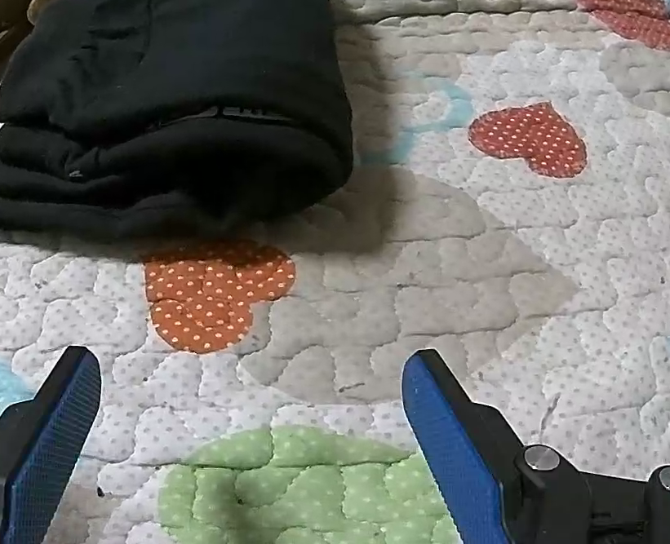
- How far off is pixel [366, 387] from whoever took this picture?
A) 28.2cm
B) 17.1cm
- B)
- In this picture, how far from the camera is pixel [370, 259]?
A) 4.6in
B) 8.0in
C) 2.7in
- B)
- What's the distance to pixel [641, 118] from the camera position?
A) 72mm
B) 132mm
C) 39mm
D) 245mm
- D)
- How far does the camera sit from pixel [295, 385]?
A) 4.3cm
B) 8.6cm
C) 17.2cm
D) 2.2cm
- C)
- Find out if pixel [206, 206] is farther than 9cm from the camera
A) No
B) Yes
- B)
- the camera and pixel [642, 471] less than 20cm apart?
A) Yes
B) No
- A)
